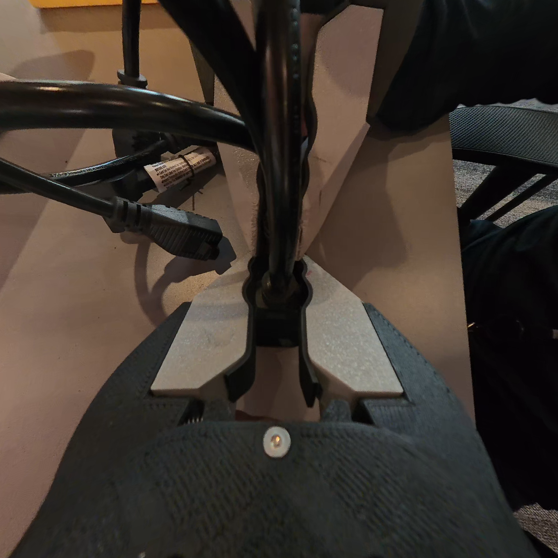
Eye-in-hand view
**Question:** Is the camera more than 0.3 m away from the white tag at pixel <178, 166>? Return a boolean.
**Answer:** False

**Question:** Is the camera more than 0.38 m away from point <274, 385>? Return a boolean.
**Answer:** False

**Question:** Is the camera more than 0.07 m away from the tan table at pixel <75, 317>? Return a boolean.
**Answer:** True

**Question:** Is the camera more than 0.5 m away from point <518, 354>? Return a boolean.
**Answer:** False

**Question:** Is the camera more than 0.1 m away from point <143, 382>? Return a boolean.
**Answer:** False

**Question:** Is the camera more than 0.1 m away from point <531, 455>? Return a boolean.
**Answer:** True

